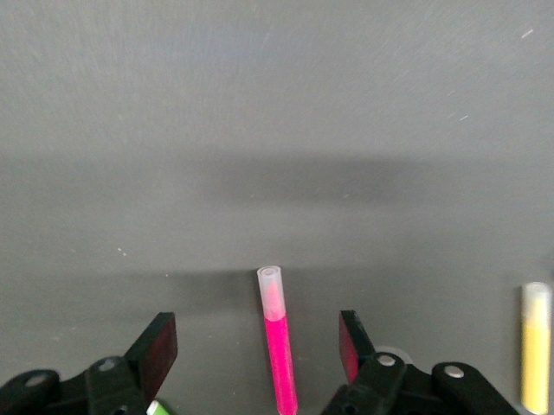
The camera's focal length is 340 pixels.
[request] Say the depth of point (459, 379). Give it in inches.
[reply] 3.8 in
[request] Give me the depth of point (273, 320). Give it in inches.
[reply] 9.1 in
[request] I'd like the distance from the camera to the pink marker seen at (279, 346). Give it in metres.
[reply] 0.239 m
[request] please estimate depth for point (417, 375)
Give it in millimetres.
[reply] 109 mm
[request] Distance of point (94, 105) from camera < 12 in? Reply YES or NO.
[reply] YES
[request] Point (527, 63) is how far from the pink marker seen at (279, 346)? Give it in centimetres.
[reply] 24.5 cm
